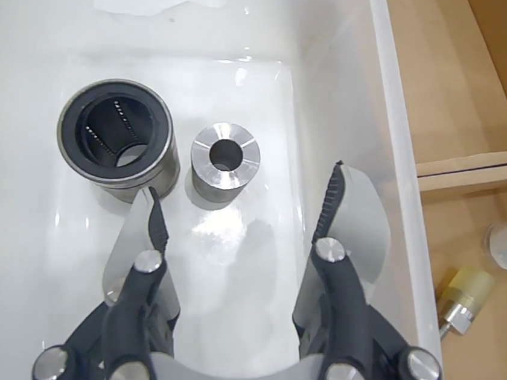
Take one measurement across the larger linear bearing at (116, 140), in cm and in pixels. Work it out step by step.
Physical span ~ 5.0 cm
Edges: (59, 148), (172, 133)
Span in pixels = sqrt((172 - 59)**2 + (148 - 133)**2) = 114 px
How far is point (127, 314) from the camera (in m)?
0.072
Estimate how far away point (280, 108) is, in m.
0.224
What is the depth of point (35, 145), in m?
0.187
